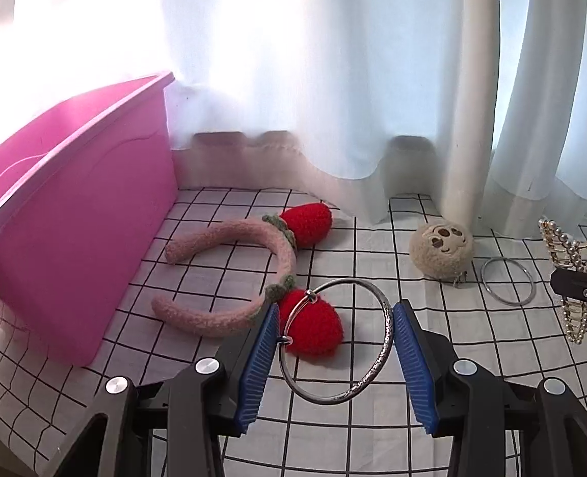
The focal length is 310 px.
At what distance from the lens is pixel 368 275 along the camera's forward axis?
1.073 ft

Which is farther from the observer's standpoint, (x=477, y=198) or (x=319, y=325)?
(x=477, y=198)

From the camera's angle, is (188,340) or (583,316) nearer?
(583,316)

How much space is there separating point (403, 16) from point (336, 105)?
0.149 metres

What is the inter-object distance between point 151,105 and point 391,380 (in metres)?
0.388

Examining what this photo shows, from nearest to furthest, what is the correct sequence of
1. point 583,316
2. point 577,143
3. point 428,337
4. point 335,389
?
point 428,337
point 583,316
point 335,389
point 577,143

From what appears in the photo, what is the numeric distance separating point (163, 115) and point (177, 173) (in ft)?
0.369

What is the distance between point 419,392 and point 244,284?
0.274 meters

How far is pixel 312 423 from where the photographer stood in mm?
217

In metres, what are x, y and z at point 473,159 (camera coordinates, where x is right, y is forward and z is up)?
(0.190, 0.285, 0.085)

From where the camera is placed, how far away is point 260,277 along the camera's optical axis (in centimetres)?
33.7

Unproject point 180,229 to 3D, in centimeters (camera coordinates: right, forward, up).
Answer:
(-15.5, 40.8, 1.1)

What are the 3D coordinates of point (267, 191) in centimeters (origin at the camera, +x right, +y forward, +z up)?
(-3.9, 46.4, 6.9)

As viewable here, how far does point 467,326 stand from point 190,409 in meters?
0.285

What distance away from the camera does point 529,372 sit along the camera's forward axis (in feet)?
0.701

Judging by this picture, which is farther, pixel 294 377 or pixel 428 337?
pixel 294 377

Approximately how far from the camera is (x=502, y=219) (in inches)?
13.28

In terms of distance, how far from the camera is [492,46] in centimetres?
20.0

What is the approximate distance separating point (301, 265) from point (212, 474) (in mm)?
302

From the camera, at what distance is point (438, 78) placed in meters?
0.310

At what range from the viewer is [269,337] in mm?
103

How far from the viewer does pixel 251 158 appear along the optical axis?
1.439 feet

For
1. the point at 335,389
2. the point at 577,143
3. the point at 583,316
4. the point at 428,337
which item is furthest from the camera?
the point at 577,143
